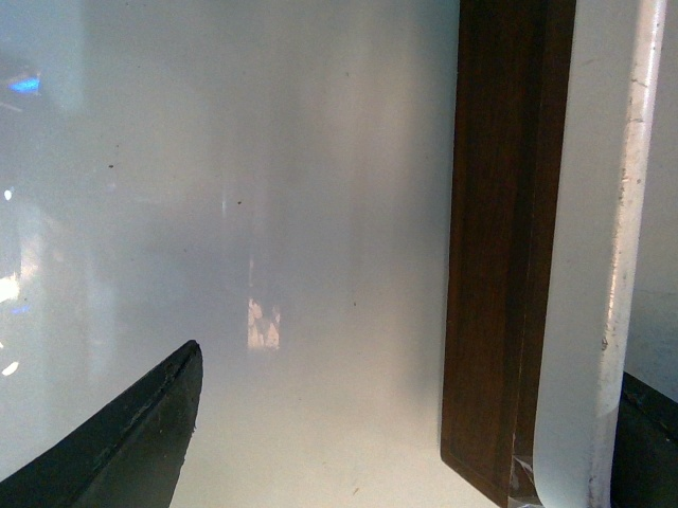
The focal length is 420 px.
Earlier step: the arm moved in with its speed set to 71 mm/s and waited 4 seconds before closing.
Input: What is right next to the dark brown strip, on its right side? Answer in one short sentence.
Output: A white piece with a worn, scuffed edge is next to the brown strip.
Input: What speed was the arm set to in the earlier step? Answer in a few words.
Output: 71 mm/s
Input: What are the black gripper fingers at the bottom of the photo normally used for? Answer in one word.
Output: Gripping
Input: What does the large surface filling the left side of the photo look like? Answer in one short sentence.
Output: It is a pale, shiny surface with light reflections and a few small dark specks.
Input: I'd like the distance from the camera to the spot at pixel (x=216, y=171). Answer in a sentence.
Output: That's 19.4 centimetres.
